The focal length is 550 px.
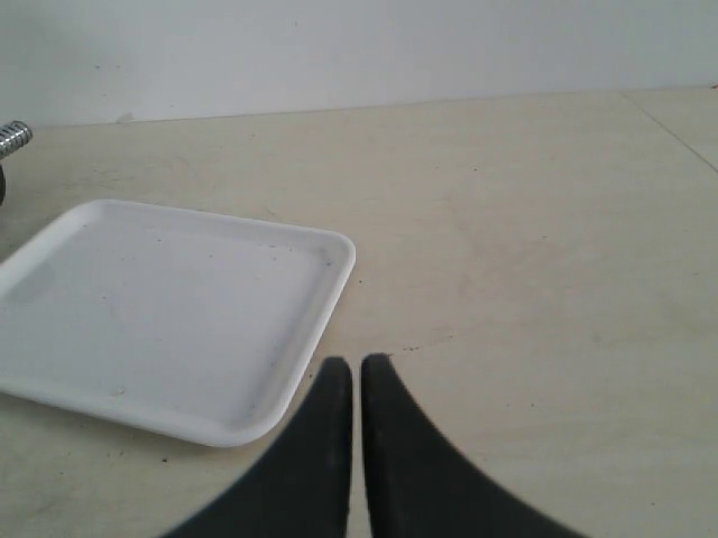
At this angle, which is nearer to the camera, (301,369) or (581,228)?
(301,369)

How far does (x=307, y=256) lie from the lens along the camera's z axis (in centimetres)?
43.6

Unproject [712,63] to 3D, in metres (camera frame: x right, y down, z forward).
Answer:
(0.428, -0.220, 0.671)

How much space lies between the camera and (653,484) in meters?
0.275

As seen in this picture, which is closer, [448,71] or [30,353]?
[30,353]

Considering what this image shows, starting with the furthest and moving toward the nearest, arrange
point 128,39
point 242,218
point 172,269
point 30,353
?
point 128,39 > point 242,218 > point 172,269 > point 30,353

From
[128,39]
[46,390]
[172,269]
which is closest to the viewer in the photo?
[46,390]

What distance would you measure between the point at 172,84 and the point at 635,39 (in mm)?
536

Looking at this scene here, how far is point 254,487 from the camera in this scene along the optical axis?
7.0cm

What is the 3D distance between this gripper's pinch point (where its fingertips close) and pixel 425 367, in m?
0.228

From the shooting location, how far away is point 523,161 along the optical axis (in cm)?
54.9

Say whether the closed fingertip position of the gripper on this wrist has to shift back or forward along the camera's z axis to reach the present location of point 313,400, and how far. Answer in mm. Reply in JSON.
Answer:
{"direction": "back", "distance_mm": 25}

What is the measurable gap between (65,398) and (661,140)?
0.579 metres

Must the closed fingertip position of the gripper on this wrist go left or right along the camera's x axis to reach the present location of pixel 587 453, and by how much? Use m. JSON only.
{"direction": "right", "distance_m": 0.118}

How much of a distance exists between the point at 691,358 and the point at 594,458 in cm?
10.5

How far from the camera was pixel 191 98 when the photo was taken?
2.119 feet

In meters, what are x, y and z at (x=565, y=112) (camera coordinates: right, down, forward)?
(0.240, -0.153, 0.641)

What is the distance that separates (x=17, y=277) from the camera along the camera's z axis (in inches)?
16.64

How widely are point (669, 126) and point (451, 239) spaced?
0.329 m

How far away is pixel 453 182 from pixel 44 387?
365 millimetres

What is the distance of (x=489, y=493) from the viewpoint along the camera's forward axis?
6.7cm

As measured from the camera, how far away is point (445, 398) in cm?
32.1

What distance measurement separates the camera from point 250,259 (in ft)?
1.428

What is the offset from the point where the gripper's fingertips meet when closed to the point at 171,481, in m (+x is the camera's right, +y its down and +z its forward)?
(-0.097, 0.088, 0.167)

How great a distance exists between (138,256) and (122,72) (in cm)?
28.4

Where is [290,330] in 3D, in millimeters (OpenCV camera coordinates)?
(-45, 57, 371)

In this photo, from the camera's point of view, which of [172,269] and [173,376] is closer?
[173,376]
